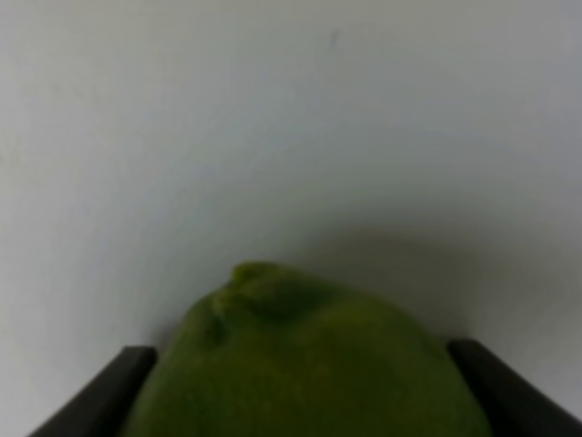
distance camera the surface at (204, 421)
Use mm. Leave out the unit.
Answer: 86
How far away does the surface at (142, 89) sit from the point where this was shot in mm? Leave out the unit.
Answer: 121
Distance of the surface at (120, 359) from the lens in mm? Leave out the unit.
Answer: 110
The surface at (429, 70) is how far from the camera in mm? Leave out the unit.
Answer: 120
